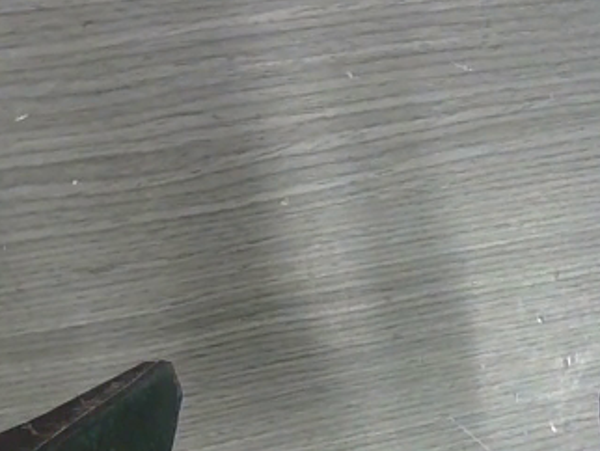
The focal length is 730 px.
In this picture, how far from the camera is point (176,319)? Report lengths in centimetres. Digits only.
21.6
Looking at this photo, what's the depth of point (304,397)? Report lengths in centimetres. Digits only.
21.8
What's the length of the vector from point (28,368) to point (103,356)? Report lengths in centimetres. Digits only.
2.0
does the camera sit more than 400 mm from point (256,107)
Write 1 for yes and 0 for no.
0
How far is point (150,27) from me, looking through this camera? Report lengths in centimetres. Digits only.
21.9
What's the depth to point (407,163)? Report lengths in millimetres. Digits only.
223
